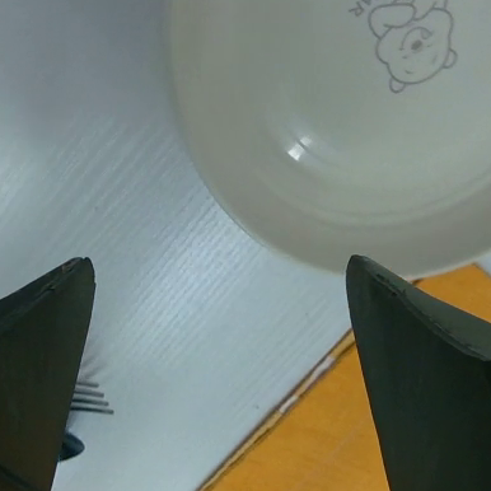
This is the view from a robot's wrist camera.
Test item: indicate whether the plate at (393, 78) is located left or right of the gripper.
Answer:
right
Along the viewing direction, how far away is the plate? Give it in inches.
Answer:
8.0
